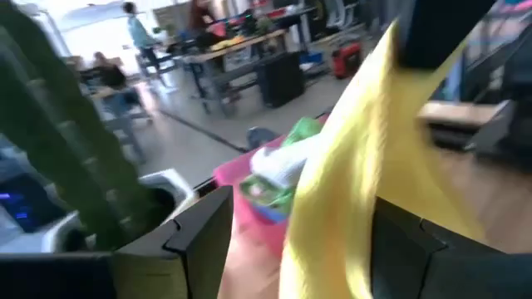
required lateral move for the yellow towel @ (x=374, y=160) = Right.
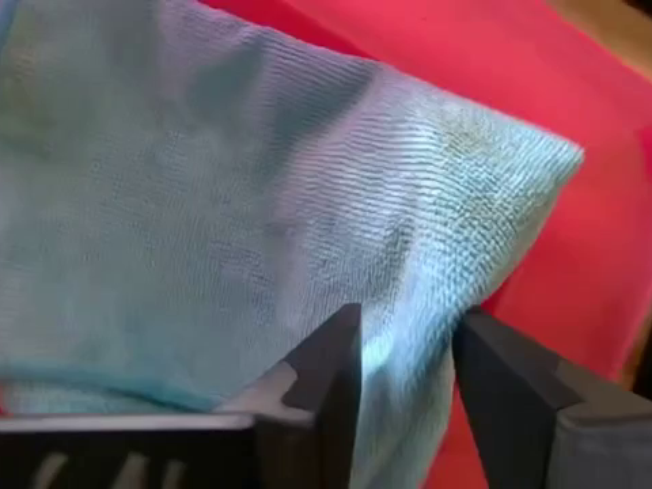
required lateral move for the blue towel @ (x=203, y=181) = Left.
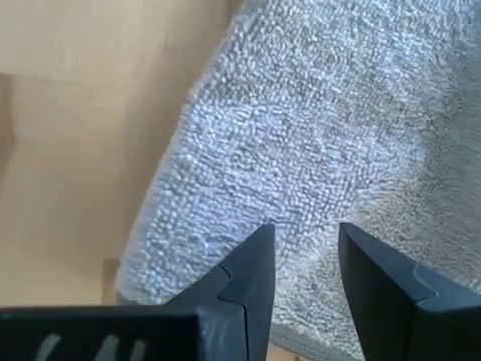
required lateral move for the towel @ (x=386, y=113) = Right.
